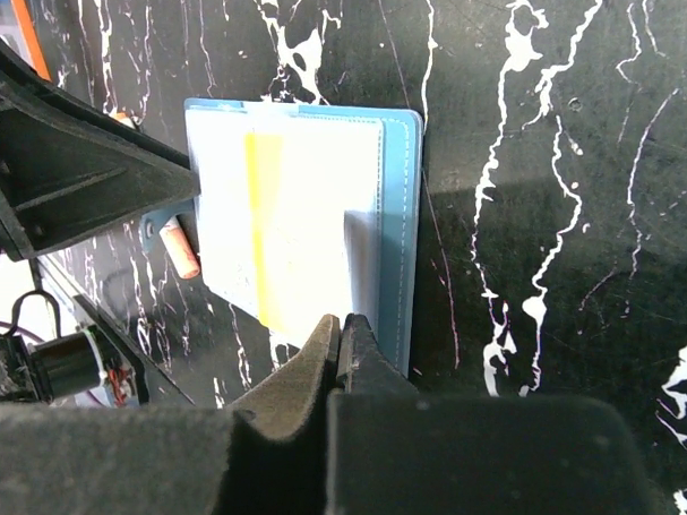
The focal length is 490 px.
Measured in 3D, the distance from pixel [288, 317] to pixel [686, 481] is 15 centimeters.
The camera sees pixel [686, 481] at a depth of 11 centimeters.
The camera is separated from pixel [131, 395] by 49 centimeters.
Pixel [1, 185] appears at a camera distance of 20 centimeters.
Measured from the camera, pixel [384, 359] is 10 centimeters away.
